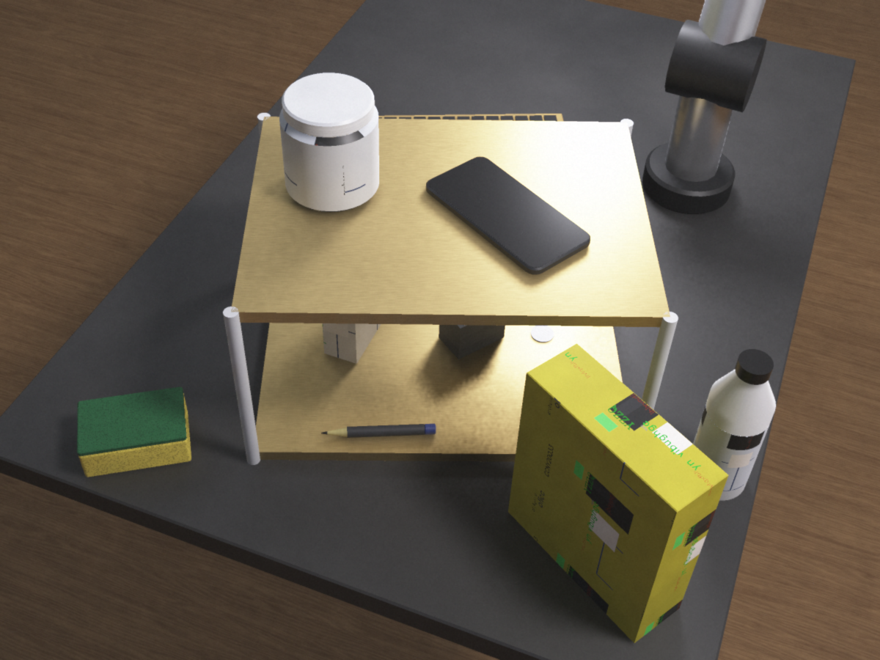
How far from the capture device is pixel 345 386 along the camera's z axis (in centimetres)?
109.9

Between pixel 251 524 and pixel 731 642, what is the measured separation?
1054mm

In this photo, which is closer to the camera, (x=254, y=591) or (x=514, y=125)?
(x=514, y=125)

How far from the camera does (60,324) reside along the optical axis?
7.248 feet

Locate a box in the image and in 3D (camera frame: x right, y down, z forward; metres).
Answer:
(611, 490), at (0.133, 0.124, 0.845)

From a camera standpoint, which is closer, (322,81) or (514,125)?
(322,81)

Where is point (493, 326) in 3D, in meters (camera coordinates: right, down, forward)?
(0.056, -0.003, 1.128)

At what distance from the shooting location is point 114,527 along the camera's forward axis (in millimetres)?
1880

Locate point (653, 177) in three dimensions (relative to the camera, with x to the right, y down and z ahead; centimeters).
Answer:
(25.9, -18.4, 131.7)

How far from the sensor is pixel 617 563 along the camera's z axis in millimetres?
889

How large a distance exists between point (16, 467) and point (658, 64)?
1.015m

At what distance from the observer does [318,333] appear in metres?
1.149

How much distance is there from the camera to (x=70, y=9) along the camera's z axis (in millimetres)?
3047

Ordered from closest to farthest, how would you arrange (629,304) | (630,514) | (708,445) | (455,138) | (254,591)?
(630,514) < (629,304) < (708,445) < (455,138) < (254,591)

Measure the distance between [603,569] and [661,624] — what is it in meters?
0.080

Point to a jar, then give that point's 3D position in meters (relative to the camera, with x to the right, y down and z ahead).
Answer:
(330, 141), at (-0.094, -0.161, 0.934)

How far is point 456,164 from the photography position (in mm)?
1048

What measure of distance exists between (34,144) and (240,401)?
1893 millimetres

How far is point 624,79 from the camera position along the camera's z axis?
4.990ft
